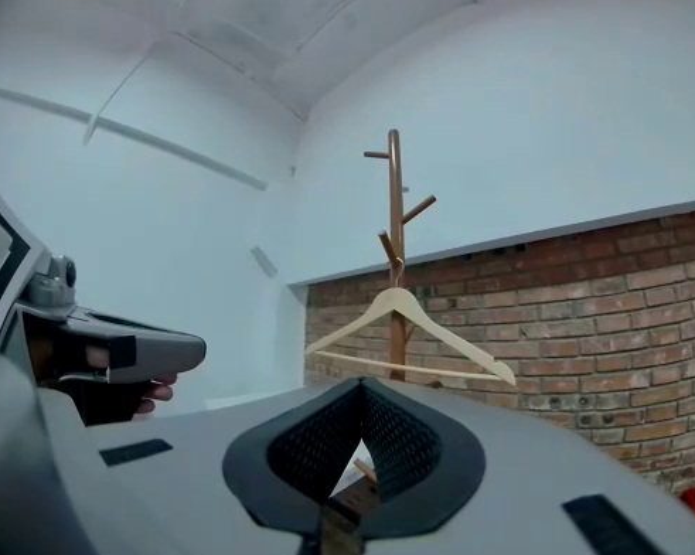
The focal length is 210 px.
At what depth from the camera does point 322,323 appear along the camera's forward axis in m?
1.263

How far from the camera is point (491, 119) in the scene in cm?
56.3

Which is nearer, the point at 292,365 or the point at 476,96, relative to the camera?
the point at 476,96

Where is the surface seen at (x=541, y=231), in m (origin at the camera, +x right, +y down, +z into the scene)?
(0.540, -0.127, 0.451)

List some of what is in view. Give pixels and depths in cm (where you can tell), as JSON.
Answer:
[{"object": "wooden hanger", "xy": [402, 303]}, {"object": "coat rack", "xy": [397, 198], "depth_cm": 47.3}, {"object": "brick wall", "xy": [626, 320]}]

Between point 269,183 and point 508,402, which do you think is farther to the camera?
point 269,183

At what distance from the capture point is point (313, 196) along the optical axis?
1286 mm

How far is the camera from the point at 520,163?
494mm

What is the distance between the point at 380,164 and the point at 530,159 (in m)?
0.640

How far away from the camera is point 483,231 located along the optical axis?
0.568 metres

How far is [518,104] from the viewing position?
1.593ft

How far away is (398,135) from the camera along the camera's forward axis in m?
0.520

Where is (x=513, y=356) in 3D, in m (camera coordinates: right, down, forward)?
(0.522, 0.259, 0.545)

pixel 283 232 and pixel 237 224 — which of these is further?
pixel 283 232

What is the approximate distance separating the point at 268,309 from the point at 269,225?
0.540 meters

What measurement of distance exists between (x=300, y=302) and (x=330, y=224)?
56.9 centimetres

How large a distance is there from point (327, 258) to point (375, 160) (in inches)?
21.43

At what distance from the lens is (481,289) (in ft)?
2.164
